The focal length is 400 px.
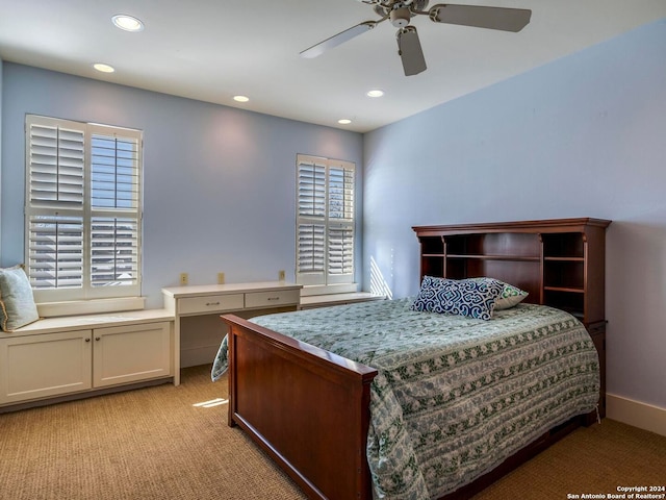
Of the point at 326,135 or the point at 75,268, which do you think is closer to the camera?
the point at 75,268

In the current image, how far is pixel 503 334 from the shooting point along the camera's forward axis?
2.24m

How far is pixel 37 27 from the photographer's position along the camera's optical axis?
105 inches

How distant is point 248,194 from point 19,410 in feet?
8.78

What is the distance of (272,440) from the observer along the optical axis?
7.41 feet

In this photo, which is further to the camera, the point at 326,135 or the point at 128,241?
the point at 326,135

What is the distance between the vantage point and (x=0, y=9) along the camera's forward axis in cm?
245

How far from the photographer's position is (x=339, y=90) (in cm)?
372

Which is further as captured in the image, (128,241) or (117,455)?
(128,241)

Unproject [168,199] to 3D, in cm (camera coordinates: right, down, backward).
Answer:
(-161, -49, -387)

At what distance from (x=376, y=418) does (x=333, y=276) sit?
3.44 m

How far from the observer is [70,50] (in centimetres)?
298

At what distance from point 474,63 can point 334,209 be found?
2331mm

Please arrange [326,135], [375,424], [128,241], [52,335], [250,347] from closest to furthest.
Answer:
[375,424] < [250,347] < [52,335] < [128,241] < [326,135]

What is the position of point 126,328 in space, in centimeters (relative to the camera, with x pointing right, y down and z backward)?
(-170, 65, -327)

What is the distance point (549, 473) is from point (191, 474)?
1968mm

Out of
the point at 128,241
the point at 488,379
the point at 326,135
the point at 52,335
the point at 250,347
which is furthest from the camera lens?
the point at 326,135

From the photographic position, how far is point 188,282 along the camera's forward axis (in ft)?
13.1

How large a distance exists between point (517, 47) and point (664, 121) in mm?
1089

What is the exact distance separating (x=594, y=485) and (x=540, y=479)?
261mm

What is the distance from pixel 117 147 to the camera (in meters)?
3.63

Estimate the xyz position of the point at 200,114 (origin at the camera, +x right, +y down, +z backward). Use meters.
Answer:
(-1.36, -1.39, -4.05)

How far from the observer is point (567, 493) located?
201cm
